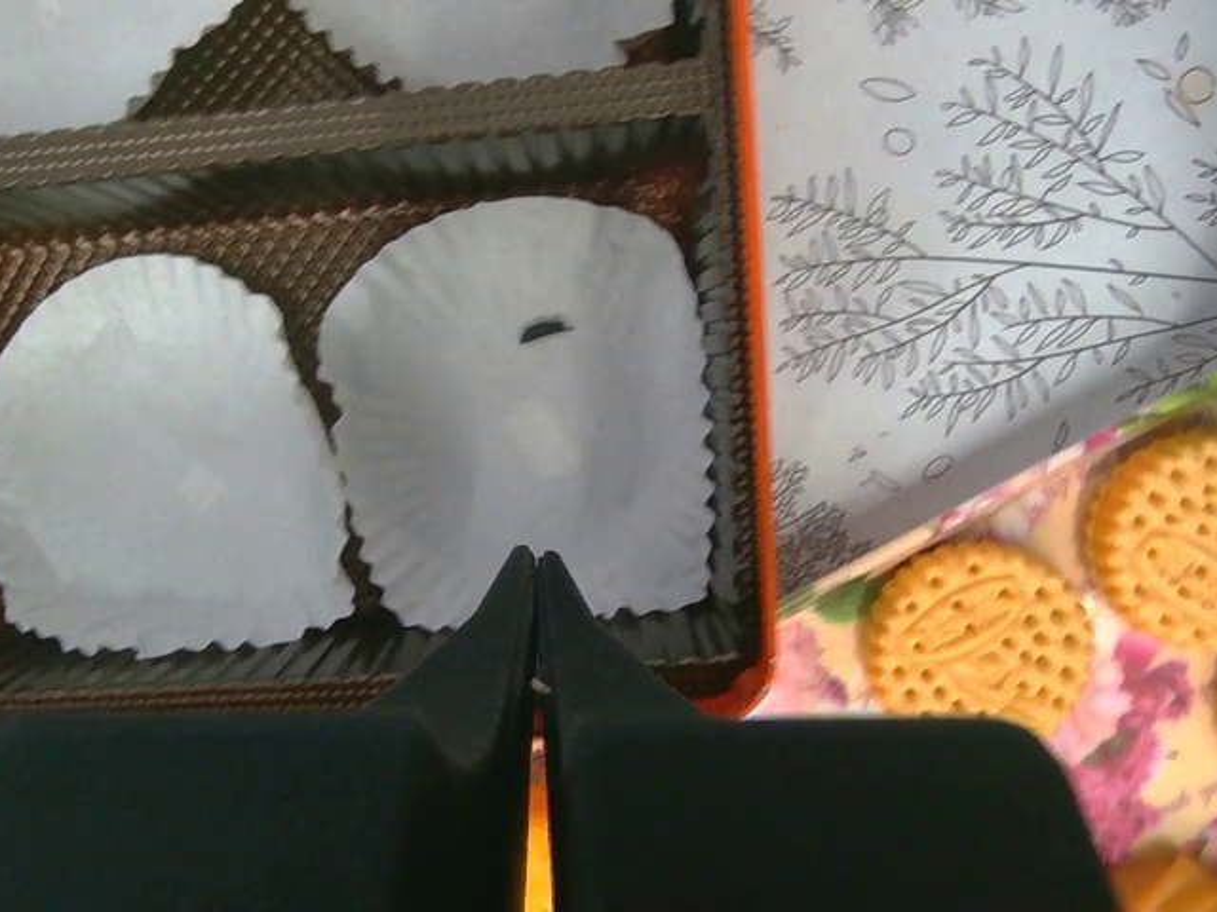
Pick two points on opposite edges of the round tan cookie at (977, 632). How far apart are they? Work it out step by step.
Physical span ≈ 5.1 cm
Endpoints: (868, 617), (1092, 648)
Span in the image = sqrt((1092 - 868)^2 + (648 - 617)^2) = 226 px
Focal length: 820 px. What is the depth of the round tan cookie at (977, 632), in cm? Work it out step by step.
Depth = focal length * physical span / span in the image = 820 * 5.1 / 226 = 18.5 cm
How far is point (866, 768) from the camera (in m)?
0.033
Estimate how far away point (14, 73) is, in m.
0.178
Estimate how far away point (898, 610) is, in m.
0.176
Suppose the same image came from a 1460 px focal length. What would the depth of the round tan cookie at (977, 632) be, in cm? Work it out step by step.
Depth = focal length * physical span / span in the image = 1460 * 5.1 / 226 = 32.9 cm
